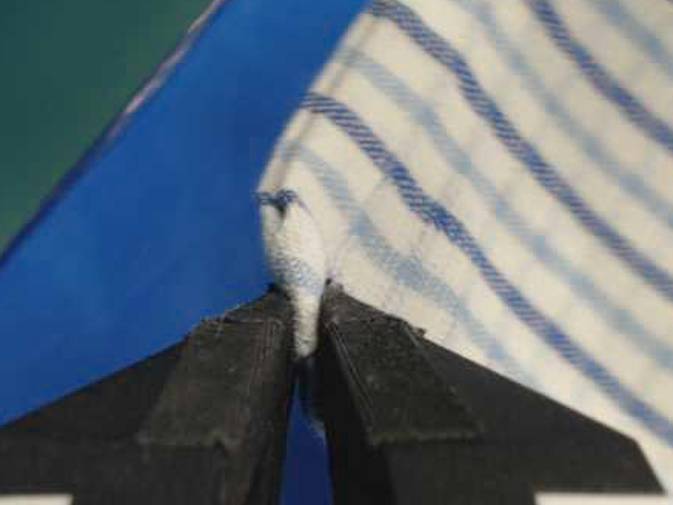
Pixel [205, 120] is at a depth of 297 millimetres.
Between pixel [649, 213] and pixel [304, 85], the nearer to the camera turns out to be pixel [649, 213].
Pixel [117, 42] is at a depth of 314 millimetres.
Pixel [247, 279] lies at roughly 268 millimetres from the camera.
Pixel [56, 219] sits 280 millimetres from the camera.
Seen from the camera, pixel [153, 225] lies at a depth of 278 millimetres.
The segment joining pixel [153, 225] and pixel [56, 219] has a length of 29 millimetres.
